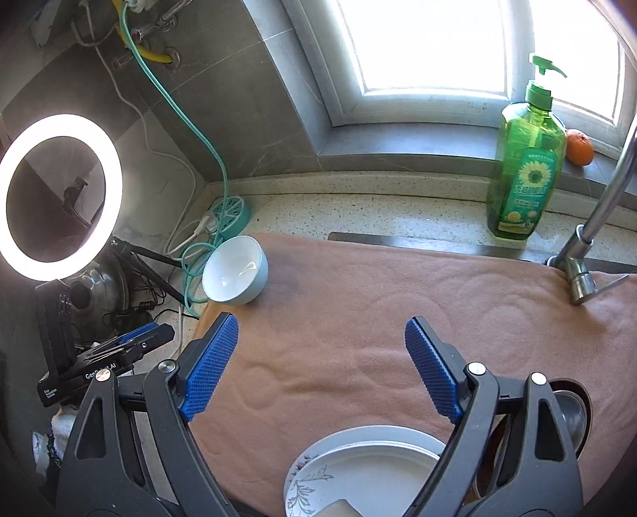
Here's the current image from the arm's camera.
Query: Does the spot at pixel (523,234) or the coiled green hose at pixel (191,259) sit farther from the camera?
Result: coiled green hose at pixel (191,259)
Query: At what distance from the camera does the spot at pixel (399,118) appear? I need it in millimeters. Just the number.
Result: 415
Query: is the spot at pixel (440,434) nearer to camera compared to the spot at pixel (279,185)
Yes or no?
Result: yes
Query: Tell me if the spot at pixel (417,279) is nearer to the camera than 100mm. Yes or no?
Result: no
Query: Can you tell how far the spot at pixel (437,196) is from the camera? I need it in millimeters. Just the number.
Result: 397
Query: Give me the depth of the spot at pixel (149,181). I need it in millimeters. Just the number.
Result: 457
